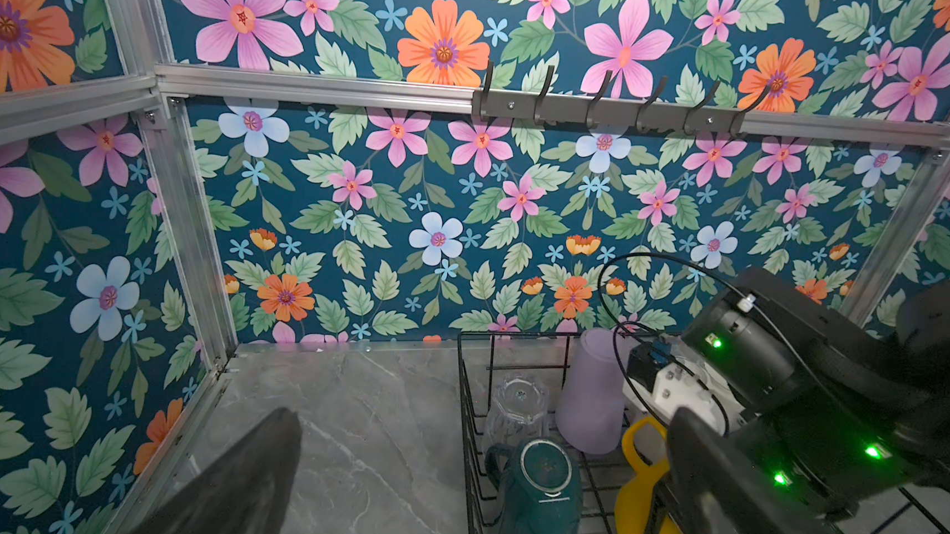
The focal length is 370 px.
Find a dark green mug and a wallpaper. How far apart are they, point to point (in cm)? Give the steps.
Dark green mug: pixel (537, 480), depth ≈ 32.6 cm
Wallpaper: pixel (85, 345), depth ≈ 39.1 cm
Offset in the image plane ≈ 47.6 cm
Depth offset = 39.1 − 32.6 = 6.5 cm
Distance = √(offset in the image plane² + depth offset²) = √(47.6² + 6.5²) = 48.0 cm
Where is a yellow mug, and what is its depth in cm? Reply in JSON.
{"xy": [637, 492], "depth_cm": 31.2}
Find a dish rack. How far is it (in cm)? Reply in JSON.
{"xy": [481, 347], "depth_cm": 65.7}
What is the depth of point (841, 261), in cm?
72.9
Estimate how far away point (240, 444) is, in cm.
7.8
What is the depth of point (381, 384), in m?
0.568
